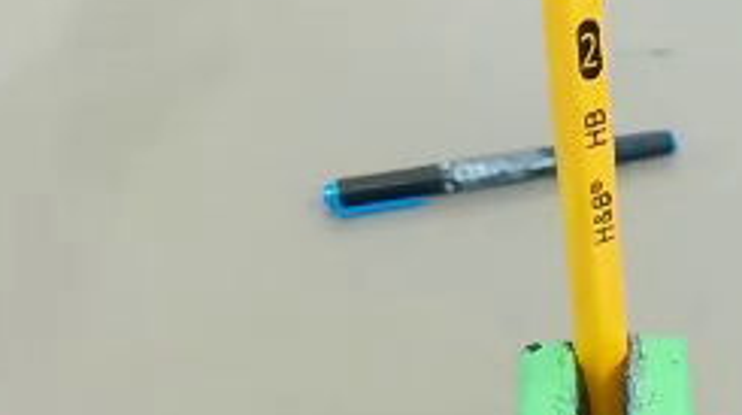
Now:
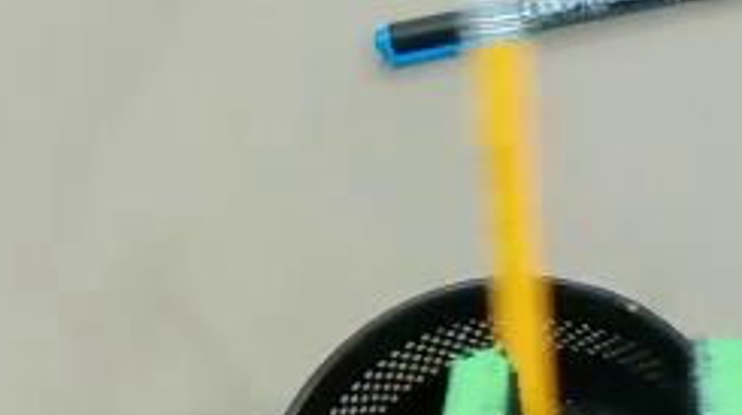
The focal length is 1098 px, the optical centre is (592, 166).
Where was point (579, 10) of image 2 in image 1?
[503, 176]
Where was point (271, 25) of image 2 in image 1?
[226, 170]
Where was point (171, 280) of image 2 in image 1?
[146, 405]
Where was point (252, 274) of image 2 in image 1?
[219, 403]
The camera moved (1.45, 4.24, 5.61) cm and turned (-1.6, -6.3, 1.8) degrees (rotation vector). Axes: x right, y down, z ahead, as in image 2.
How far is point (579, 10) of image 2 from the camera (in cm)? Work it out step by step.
In image 1: (503, 176)
Lens distortion: small
Without the rotation = (503, 176) rotated by (1.6, 6.3, -1.8) degrees = (624, 146)
Disparity in y = 146 - 10 = 136 px
Pixels from centre = 146 - 166 = -20 px
Depth = (focal length · move down - pixels from centre · move ahead) / disparity = (1098 · 4.24 - (-20) · 5.61) / 136 = (4655.52 - (-112.2)) / 136 = 4767.72 / 136 = 35.1 cm
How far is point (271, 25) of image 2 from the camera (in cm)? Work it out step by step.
In image 1: (226, 170)
Lens distortion: too large to triangulate
Depth by eye ≈ 36.4 cm
